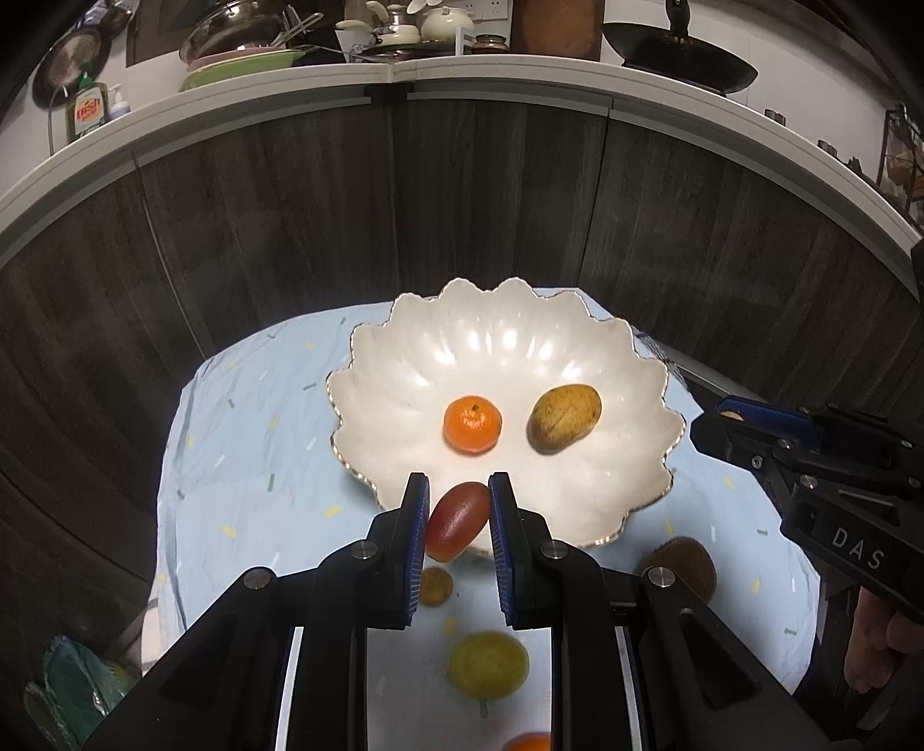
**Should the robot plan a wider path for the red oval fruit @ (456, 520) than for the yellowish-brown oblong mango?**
no

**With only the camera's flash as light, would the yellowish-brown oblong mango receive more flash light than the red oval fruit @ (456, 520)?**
no

